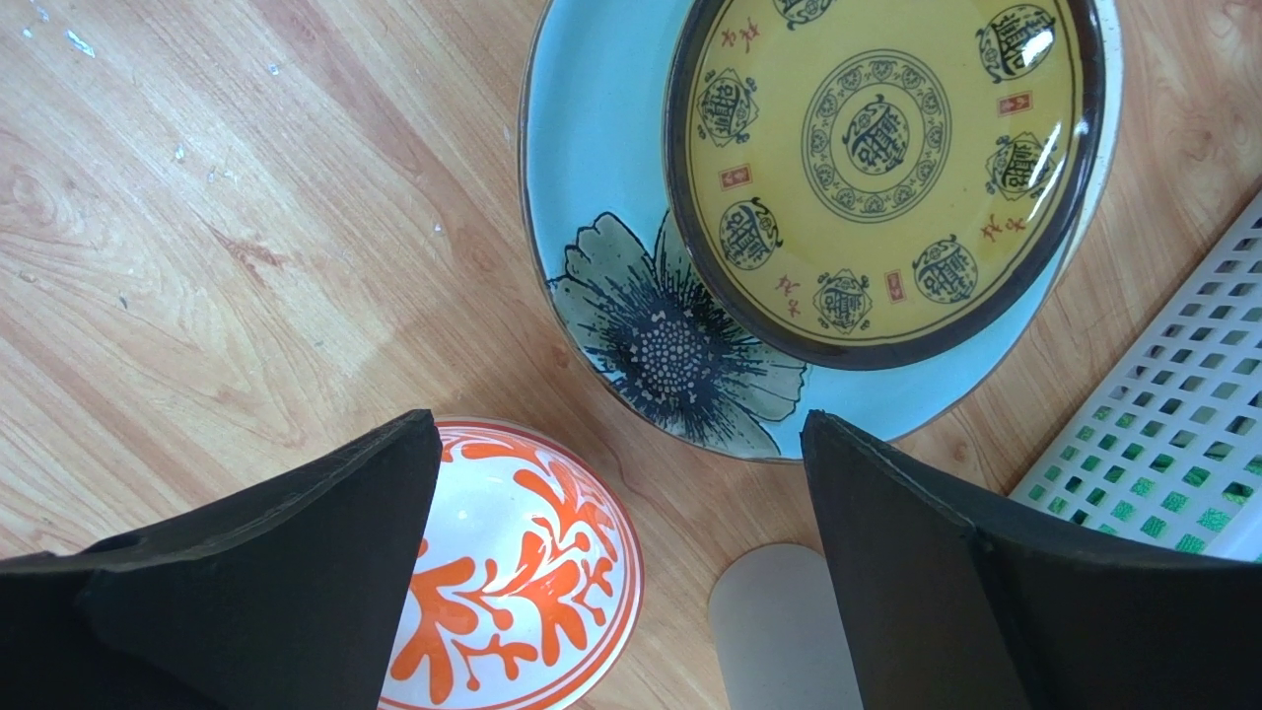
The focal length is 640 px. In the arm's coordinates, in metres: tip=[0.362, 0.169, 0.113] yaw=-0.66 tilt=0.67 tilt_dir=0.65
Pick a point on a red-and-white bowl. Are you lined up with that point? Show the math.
Red-and-white bowl: at (512, 584)
Where the gripper would land if lowered straight down: (589, 370)
Error right in the picture ≈ -0.027 m
Error up in the picture ≈ -0.091 m
Picture right, in the arm's axes = (cos(yaw), sin(yaw)) = (cos(-0.66), sin(-0.66)) = (0.790, -0.613)
Picture up, in the arm's axes = (-sin(yaw), cos(yaw)) = (0.613, 0.790)
Move = error right · picture right + error up · picture up = -0.027 · (0.790, -0.613) + (-0.091) · (0.613, 0.790) = (-0.077, -0.055) m
Target = tip + move = (0.362, 0.169) + (-0.077, -0.055) = (0.285, 0.114) m
Length of the move = √((-0.077)² + (-0.055)²) = 0.095 m
Lined up (within 0.02 m)? 0.095 ≥ 0.02, so no
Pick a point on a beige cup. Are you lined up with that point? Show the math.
Beige cup: at (785, 628)
Where the gripper would land if lowered straight down: (589, 370)
Error right in the picture ≈ 0.068 m
Error up in the picture ≈ -0.097 m
Picture right, in the arm's axes = (cos(yaw), sin(yaw)) = (cos(-0.66), sin(-0.66)) = (0.790, -0.613)
Picture up, in the arm's axes = (-sin(yaw), cos(yaw)) = (0.613, 0.790)
Move = error right · picture right + error up · picture up = 0.068 · (0.790, -0.613) + (-0.097) · (0.613, 0.790) = (-0.006, -0.118) m
Target = tip + move = (0.362, 0.169) + (-0.006, -0.118) = (0.356, 0.051) m
Length of the move = √((-0.006)² + (-0.118)²) = 0.118 m
Lined up (within 0.02 m)? 0.118 ≥ 0.02, so no
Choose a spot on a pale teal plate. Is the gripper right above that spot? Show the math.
Pale teal plate: at (607, 134)
Where the gripper would land if lowered straight down: (589, 370)
Error right in the picture ≈ 0.008 m
Error up in the picture ≈ 0.072 m
Picture right, in the arm's axes = (cos(yaw), sin(yaw)) = (cos(-0.66), sin(-0.66)) = (0.790, -0.613)
Picture up, in the arm's axes = (-sin(yaw), cos(yaw)) = (0.613, 0.790)
Move = error right · picture right + error up · picture up = 0.008 · (0.790, -0.613) + 0.072 · (0.613, 0.790) = (0.050, 0.052) m
Target = tip + move = (0.362, 0.169) + (0.050, 0.052) = (0.412, 0.221) m
Length of the move = √(0.050² + 0.052²) = 0.072 m
Lined up (within 0.02 m)? 0.072 ≥ 0.02, so no
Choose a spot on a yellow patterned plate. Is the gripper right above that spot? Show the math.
Yellow patterned plate: at (882, 164)
Where the gripper would land if lowered straight down: (589, 370)
Error right in the picture ≈ 0.102 m
Error up in the picture ≈ 0.064 m
Picture right, in the arm's axes = (cos(yaw), sin(yaw)) = (cos(-0.66), sin(-0.66)) = (0.790, -0.613)
Picture up, in the arm's axes = (-sin(yaw), cos(yaw)) = (0.613, 0.790)
Move = error right · picture right + error up · picture up = 0.102 · (0.790, -0.613) + 0.064 · (0.613, 0.790) = (0.120, -0.012) m
Target = tip + move = (0.362, 0.169) + (0.120, -0.012) = (0.482, 0.157) m
Length of the move = √(0.120² + (-0.012)²) = 0.121 m
Lined up (within 0.02 m)? 0.121 ≥ 0.02, so no
